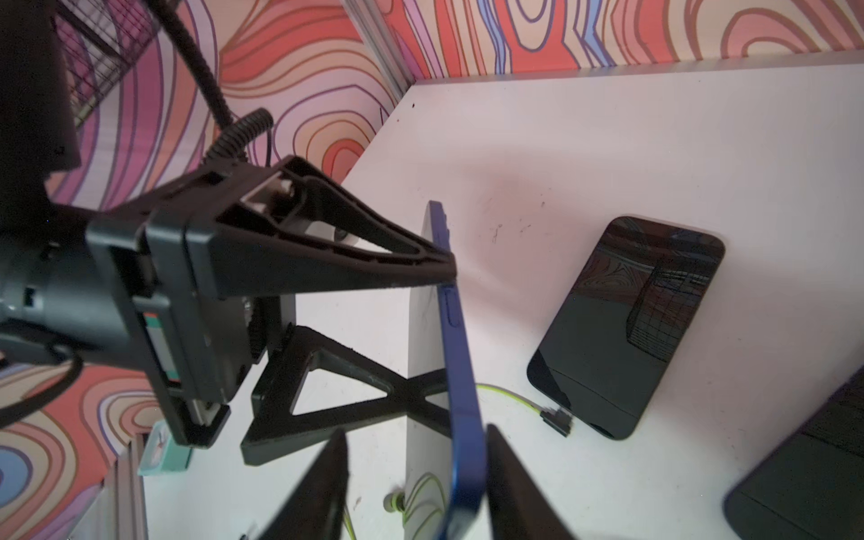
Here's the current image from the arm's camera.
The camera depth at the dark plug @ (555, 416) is 0.212 m.
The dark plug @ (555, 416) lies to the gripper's right.
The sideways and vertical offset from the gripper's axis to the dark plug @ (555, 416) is 0.096 m right and 0.093 m down.
